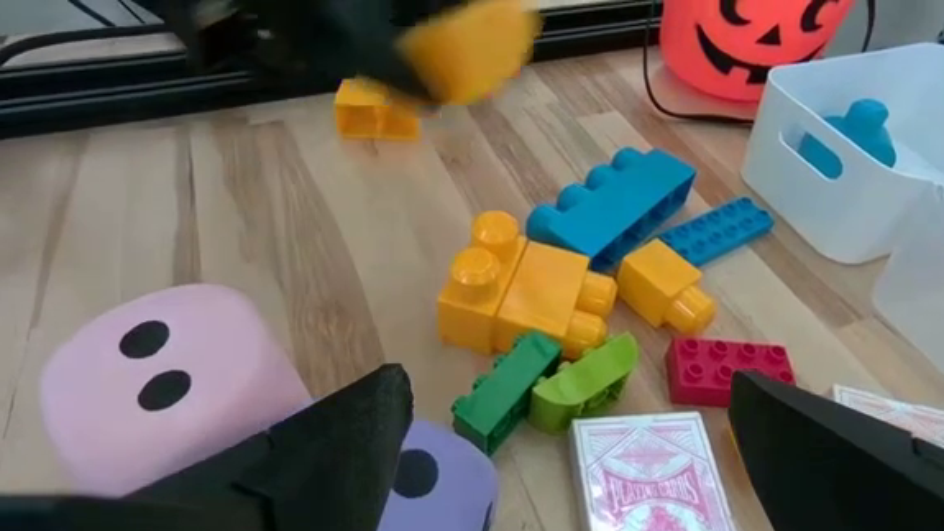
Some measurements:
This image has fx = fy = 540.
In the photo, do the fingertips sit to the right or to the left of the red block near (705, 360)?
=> left
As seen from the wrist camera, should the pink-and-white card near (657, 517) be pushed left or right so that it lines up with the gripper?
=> left
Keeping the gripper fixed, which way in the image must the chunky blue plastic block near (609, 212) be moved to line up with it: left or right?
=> left
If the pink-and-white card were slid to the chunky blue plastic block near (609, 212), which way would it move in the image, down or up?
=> up
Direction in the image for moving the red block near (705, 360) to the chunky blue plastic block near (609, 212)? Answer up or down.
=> up
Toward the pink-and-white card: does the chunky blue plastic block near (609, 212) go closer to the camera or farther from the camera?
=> closer
